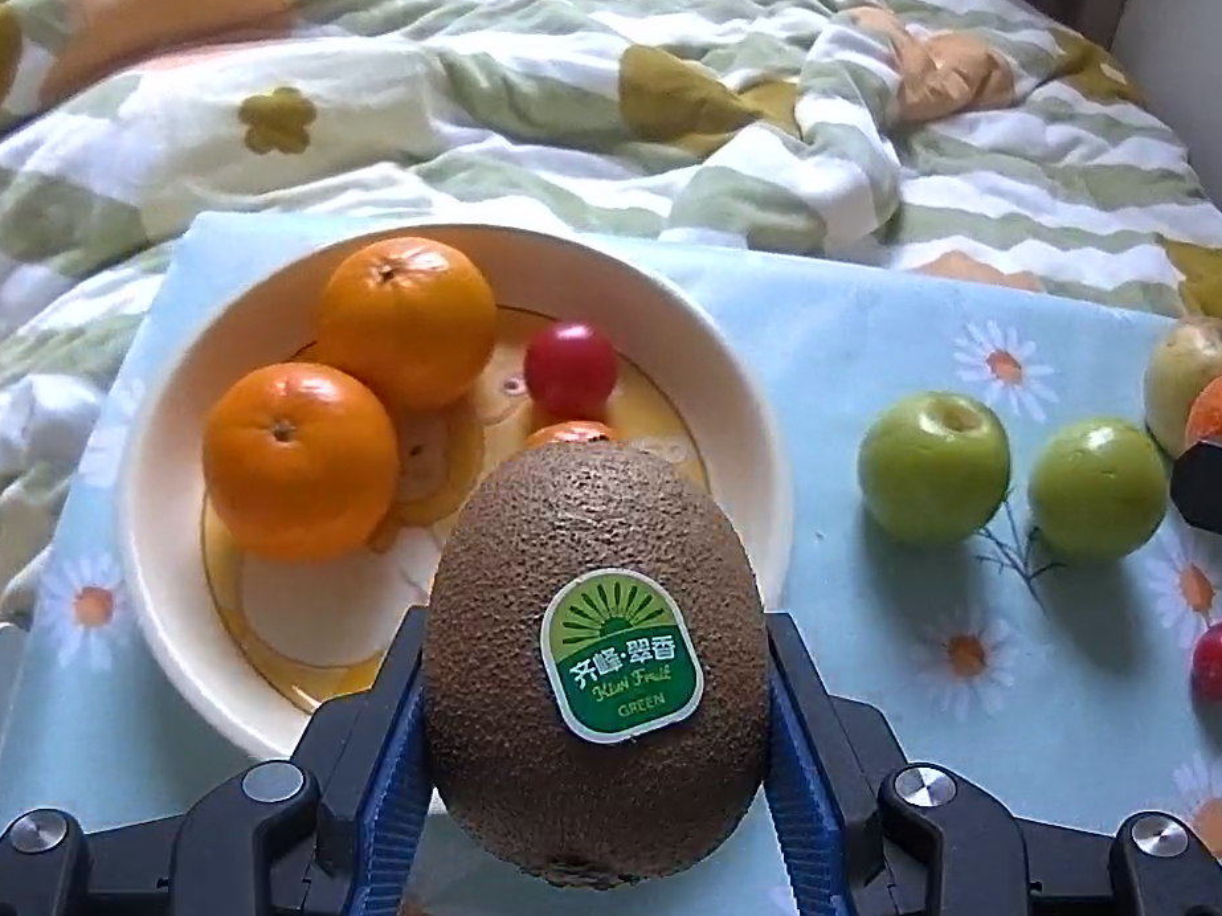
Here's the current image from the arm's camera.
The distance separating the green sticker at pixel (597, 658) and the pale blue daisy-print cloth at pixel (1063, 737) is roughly 22.4 cm.
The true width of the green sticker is 1.8 cm.
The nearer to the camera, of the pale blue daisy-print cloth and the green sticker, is the green sticker.
